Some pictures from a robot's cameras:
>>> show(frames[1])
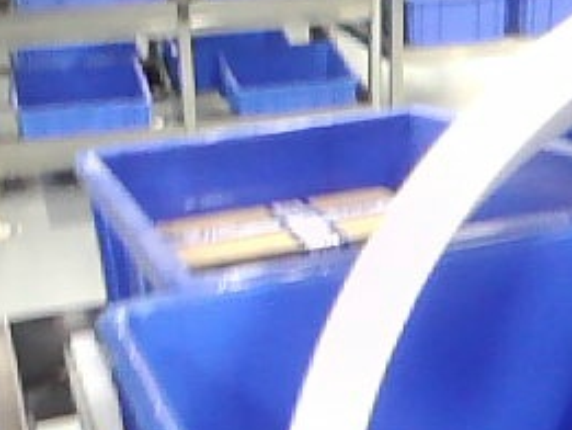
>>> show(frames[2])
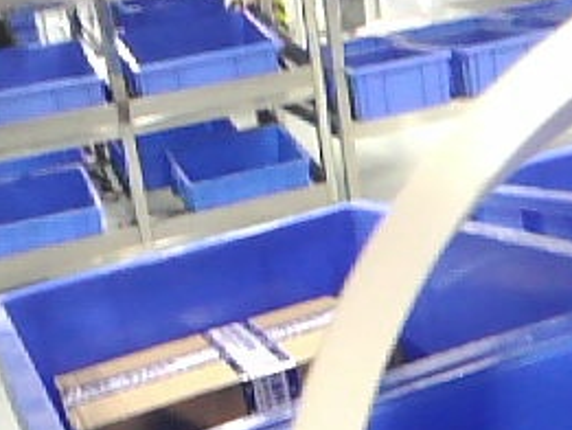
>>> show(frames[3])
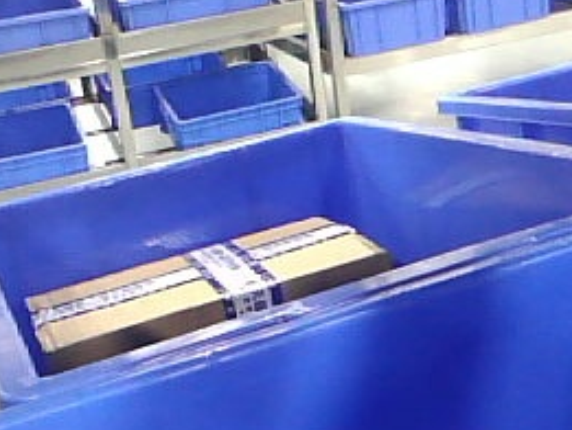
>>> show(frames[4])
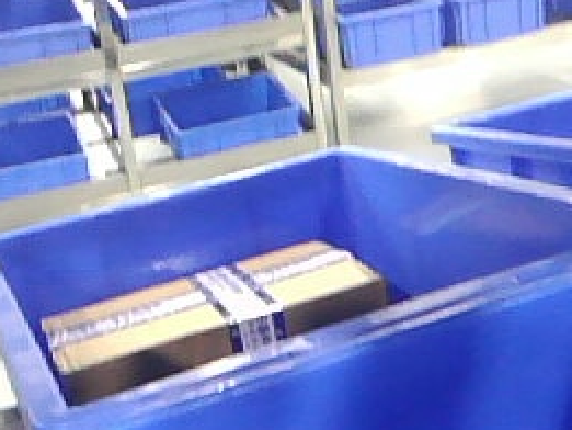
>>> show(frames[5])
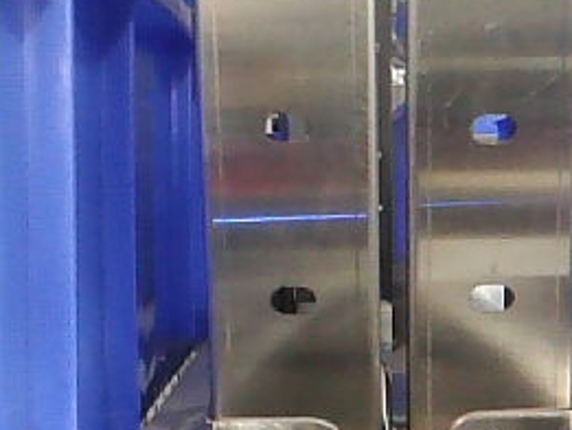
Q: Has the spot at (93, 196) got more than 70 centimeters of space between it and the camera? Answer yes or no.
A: no
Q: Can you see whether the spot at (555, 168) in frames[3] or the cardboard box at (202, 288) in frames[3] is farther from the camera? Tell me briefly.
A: the cardboard box at (202, 288) in frames[3]
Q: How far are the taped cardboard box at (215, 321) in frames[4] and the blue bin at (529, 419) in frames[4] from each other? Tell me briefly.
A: Estimated: 34.0 centimeters.
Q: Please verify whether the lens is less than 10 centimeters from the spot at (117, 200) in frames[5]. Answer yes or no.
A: no
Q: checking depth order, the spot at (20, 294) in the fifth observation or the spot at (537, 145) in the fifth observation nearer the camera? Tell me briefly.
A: I'd say the spot at (20, 294) in the fifth observation.
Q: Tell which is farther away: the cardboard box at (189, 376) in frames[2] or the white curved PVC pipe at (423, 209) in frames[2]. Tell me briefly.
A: It's the cardboard box.
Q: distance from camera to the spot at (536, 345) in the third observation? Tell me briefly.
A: Close to 48.6 centimeters.
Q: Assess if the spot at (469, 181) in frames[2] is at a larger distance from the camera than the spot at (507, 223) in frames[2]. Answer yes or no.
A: no
